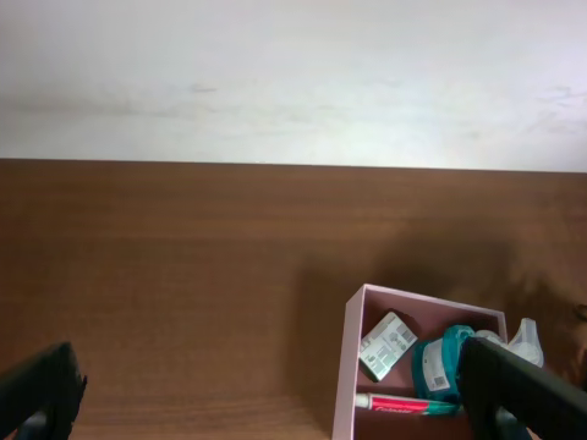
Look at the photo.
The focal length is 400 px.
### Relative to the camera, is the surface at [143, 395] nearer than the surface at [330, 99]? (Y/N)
Y

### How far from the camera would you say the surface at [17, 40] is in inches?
18.4 inches

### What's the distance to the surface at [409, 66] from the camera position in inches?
21.5 inches

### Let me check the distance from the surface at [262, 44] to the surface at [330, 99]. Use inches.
5.5 inches

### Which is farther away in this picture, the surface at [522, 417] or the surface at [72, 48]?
The surface at [72, 48]

